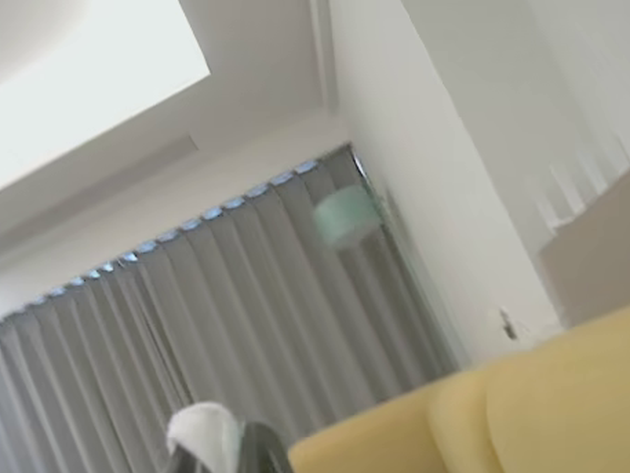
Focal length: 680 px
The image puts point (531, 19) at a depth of 1.99 m.
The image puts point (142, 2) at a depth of 2.76 m.
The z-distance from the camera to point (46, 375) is 3.81 m.
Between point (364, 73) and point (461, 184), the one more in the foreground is point (461, 184).
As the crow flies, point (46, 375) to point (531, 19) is 3.10 m.
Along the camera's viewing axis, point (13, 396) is 3.79 m out.
